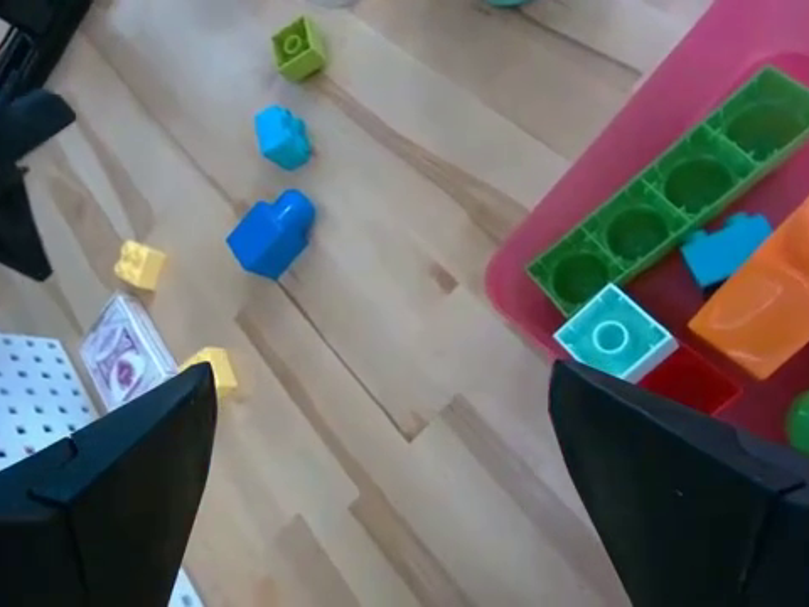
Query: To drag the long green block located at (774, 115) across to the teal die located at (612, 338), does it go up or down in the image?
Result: down
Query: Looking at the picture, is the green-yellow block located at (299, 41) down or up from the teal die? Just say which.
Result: up
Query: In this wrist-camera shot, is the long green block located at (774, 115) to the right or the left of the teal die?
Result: right
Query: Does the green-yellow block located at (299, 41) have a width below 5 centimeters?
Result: yep
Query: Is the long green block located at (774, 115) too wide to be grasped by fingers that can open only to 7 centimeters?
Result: nope
